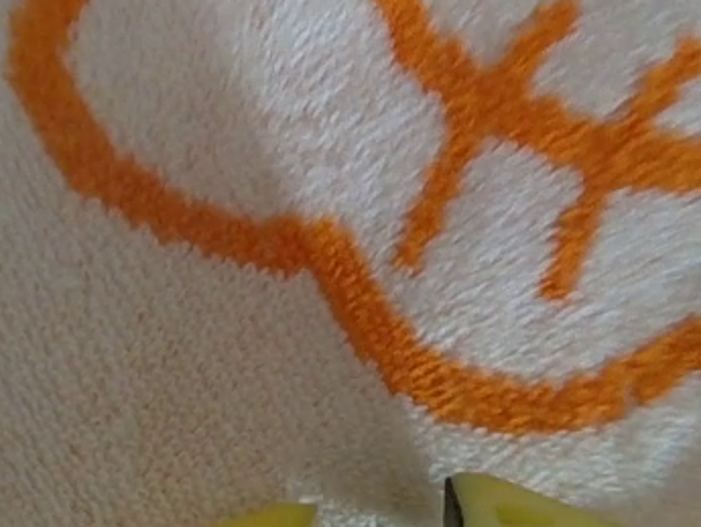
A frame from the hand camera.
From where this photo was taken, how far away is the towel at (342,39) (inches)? I'd estimate 3.9 inches.
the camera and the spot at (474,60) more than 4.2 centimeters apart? yes
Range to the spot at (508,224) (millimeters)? 103 millimeters from the camera.
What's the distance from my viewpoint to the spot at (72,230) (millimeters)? It's 102 millimeters away.
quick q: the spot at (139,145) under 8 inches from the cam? yes
